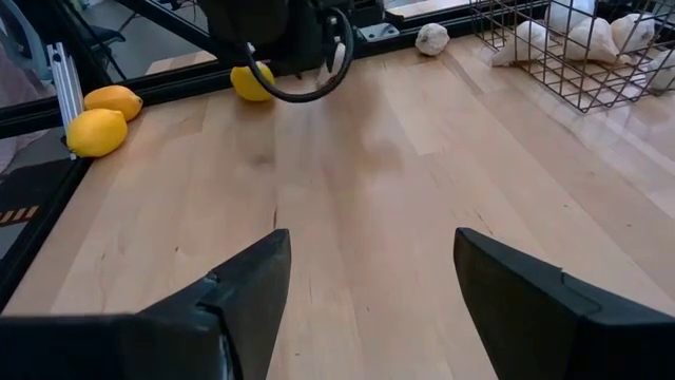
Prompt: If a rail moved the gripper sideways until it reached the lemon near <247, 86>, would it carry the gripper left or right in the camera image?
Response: Left.

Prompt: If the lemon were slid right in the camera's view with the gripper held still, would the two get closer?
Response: Yes.

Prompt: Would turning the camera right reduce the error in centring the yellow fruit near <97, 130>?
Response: No.

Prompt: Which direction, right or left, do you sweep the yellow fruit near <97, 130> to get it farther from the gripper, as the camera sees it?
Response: Left.

